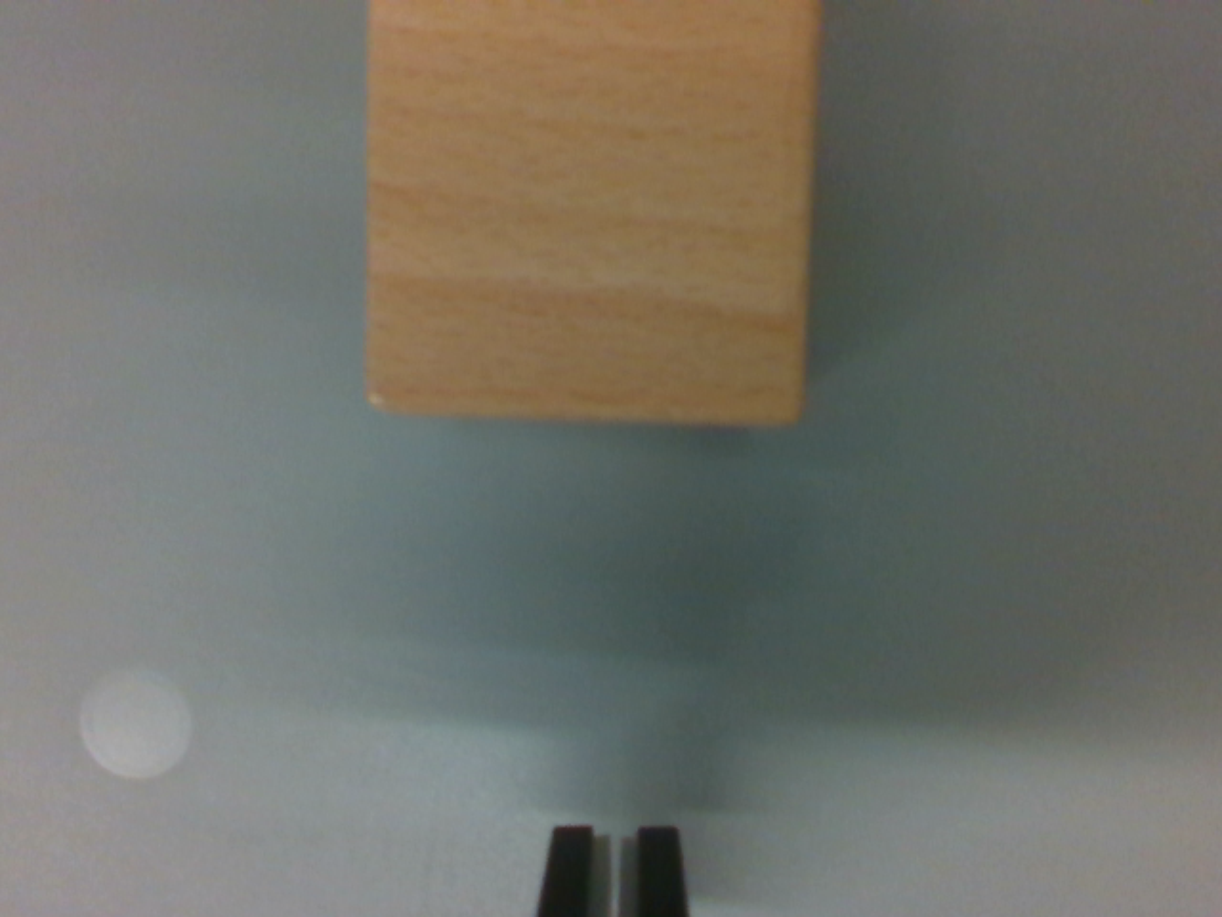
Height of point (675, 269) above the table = 4cm.
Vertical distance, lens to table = 16cm.
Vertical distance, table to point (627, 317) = 4cm.
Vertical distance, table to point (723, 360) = 4cm.
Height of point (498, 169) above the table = 4cm.
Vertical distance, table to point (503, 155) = 4cm.
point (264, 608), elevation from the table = 0cm.
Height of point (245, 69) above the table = 0cm.
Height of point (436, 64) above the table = 4cm.
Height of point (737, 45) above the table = 4cm.
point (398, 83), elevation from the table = 4cm.
